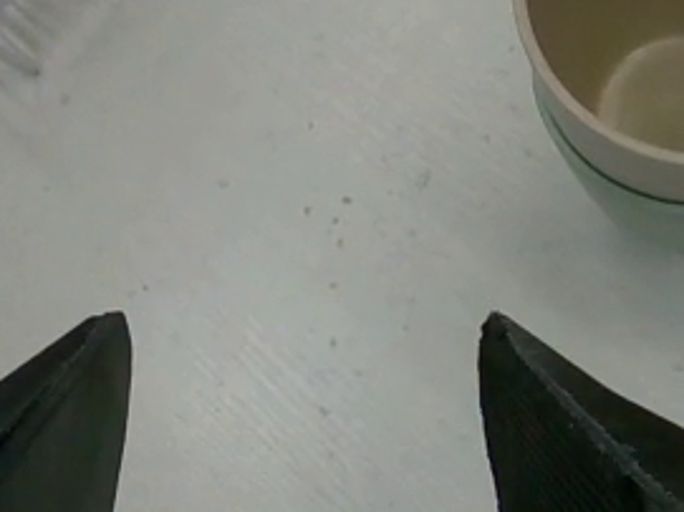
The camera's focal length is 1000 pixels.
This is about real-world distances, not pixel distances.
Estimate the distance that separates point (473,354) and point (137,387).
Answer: 127 millimeters
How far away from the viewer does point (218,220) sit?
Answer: 377 millimeters
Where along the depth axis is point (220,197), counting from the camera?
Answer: 378 millimeters
